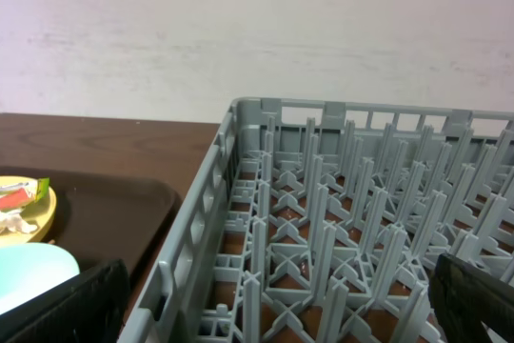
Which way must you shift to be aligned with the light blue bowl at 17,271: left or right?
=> left
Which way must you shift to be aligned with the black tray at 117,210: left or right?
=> left
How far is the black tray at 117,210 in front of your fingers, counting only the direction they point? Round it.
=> 10 inches
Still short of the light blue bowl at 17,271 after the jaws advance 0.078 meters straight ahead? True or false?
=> true
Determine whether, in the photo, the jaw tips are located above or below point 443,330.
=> above
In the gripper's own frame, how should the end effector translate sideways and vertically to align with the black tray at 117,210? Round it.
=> left 8 inches, then down 5 inches
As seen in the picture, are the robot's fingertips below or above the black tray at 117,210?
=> below
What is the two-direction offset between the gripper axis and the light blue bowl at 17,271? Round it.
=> left 8 inches, then down 4 inches
